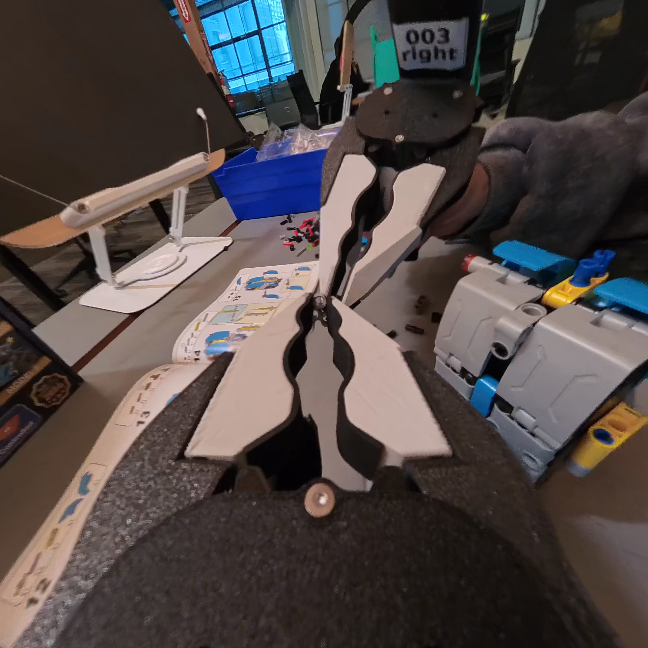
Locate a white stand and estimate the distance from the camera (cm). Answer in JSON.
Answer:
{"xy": [154, 270], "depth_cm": 44.5}

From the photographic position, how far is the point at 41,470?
8.41 inches

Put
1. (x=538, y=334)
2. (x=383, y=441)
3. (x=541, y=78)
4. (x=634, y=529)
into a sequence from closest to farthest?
(x=383, y=441), (x=538, y=334), (x=634, y=529), (x=541, y=78)

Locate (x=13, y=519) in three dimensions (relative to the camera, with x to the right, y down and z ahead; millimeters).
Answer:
(-215, 135, 188)

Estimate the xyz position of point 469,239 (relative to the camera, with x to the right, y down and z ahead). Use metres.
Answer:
(0.176, -0.102, 0.328)

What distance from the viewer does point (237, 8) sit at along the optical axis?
4829 millimetres

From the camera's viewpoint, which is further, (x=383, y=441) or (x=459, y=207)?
(x=459, y=207)

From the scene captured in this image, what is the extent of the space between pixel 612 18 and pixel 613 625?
1569 millimetres

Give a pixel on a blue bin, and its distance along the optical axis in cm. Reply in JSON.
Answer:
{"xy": [270, 186], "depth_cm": 51.5}

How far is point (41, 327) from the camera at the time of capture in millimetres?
394

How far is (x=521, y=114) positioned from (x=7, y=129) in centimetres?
155.2

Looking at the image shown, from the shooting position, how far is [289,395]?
0.078 metres

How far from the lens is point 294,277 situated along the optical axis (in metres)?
0.355

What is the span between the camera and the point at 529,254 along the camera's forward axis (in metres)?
0.105

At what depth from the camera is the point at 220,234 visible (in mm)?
546

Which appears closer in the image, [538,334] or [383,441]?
[383,441]

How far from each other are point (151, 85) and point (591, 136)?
0.501m

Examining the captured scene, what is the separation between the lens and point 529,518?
5.3cm

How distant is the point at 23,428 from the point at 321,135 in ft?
2.035
